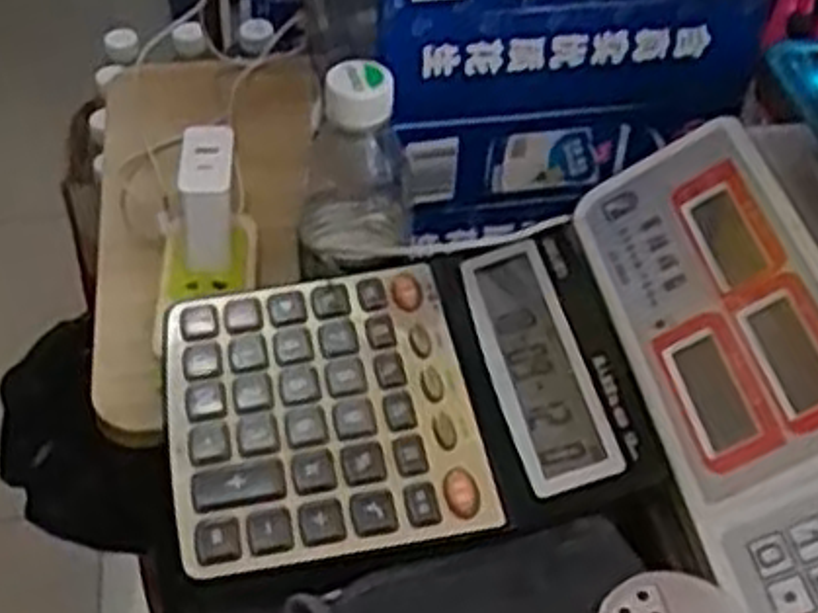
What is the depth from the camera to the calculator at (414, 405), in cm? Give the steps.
Edge pixels: (167, 457), (625, 359)
True size across the view ≈ 20.8 cm
Size in the image = √((625 - 167)² + (457 - 359)²) = 468 px
Focal length ≈ 1180 px
Depth = focal length × true size / size in the image = 1180 × 20.8 / 468 = 52.4 cm
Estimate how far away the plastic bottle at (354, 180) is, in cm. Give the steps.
Edge pixels: (356, 59), (354, 269)
True size across the view ≈ 10.6 cm
Size in the image = √((356 - 354)² + (269 - 59)²) = 210 px
Depth = focal length × true size / size in the image = 1180 × 10.6 / 210 = 59.6 cm
